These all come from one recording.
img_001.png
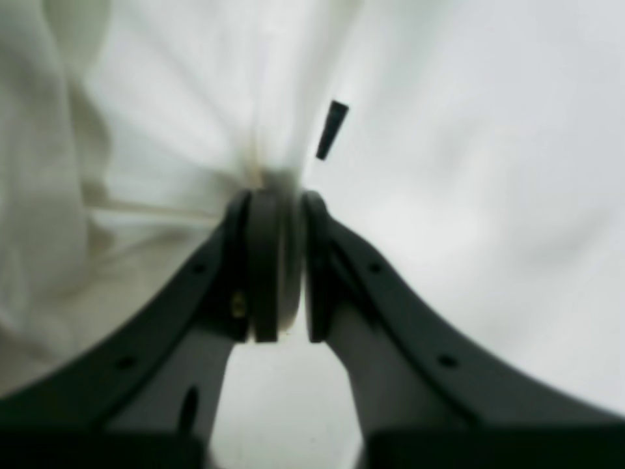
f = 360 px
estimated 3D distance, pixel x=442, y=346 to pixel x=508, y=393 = 12 millimetres
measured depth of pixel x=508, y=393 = 54 millimetres
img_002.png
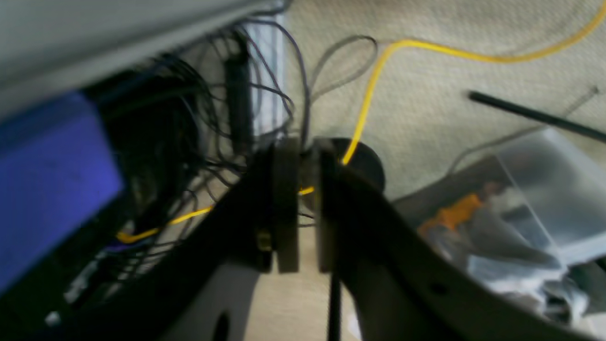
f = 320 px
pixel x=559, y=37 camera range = 571 millimetres
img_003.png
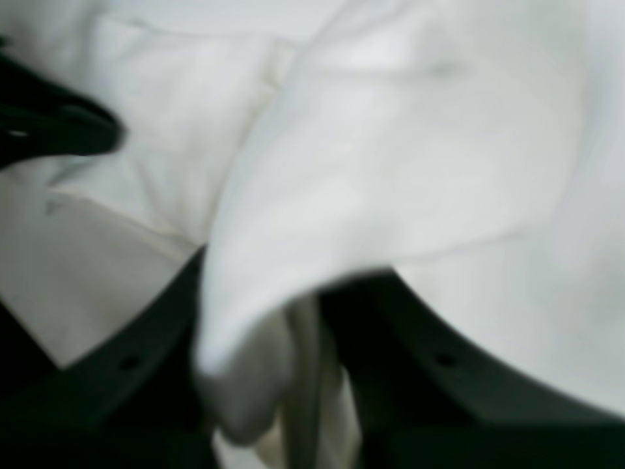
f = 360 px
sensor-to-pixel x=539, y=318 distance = 190 millimetres
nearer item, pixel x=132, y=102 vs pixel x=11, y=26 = pixel x=132, y=102
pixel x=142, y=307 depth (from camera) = 247 millimetres
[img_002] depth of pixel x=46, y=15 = 129 millimetres
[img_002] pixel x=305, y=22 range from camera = 605 millimetres
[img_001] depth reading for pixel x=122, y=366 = 56 millimetres
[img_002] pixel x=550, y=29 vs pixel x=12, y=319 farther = pixel x=550, y=29
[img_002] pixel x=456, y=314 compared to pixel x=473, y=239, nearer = pixel x=456, y=314
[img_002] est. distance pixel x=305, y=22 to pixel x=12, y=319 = 617 millimetres
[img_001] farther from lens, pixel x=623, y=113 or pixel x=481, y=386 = pixel x=623, y=113
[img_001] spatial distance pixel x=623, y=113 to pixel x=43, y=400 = 249 millimetres
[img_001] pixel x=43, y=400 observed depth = 47 millimetres
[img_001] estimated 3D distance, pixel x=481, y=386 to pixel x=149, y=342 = 54 millimetres
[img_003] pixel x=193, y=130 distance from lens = 264 millimetres
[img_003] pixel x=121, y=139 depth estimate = 278 millimetres
